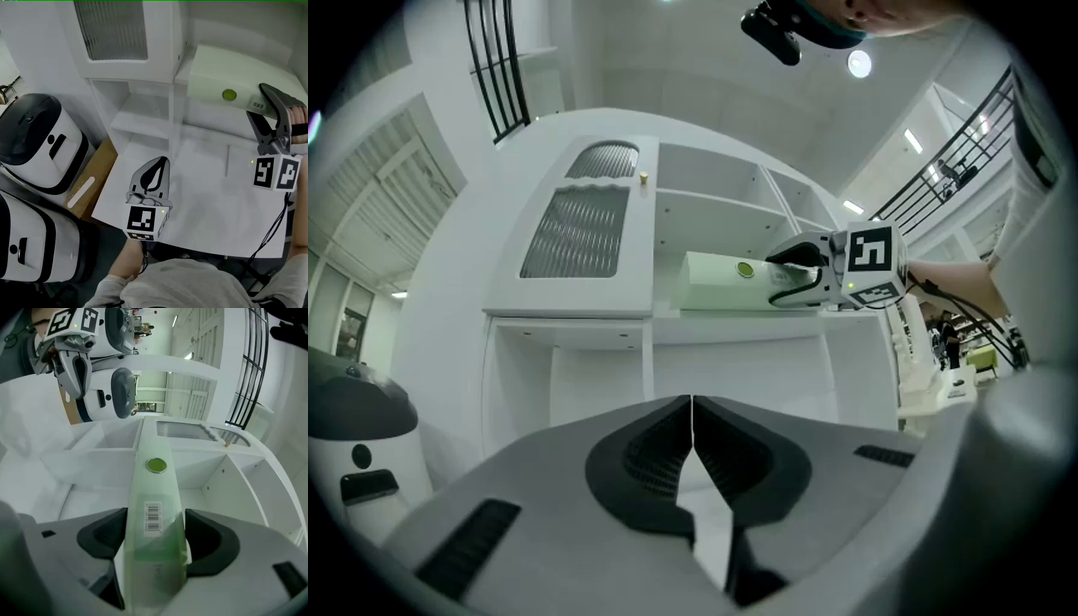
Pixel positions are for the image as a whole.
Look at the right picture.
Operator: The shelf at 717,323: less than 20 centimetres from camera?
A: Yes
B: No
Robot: B
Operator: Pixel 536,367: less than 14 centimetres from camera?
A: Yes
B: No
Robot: B
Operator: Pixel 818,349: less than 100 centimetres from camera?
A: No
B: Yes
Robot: B
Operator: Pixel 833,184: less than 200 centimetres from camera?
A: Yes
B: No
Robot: B
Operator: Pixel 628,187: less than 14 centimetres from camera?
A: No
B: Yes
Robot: A
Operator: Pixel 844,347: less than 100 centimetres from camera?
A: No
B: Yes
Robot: B
